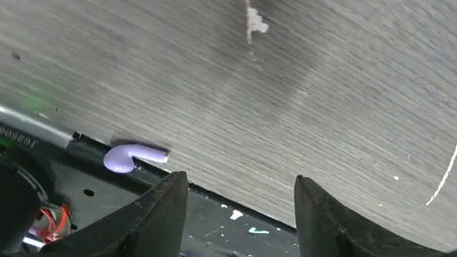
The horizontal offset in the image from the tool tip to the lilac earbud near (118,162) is 2.5 in left.
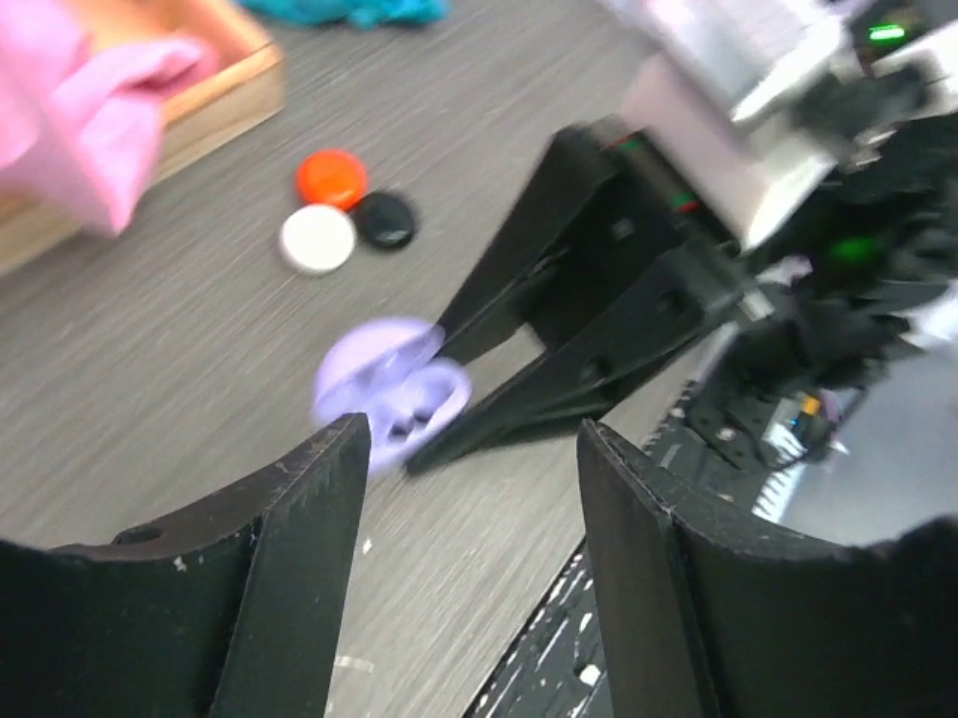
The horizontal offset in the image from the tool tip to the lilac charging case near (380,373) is 1.1 in left.
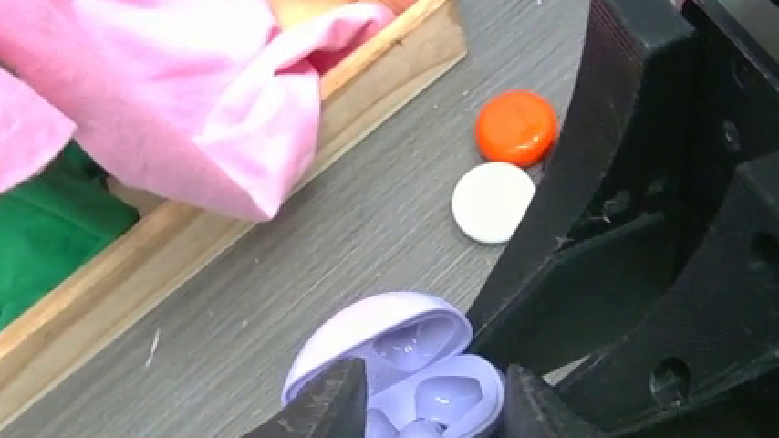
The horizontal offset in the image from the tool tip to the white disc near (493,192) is 1.2 in right.
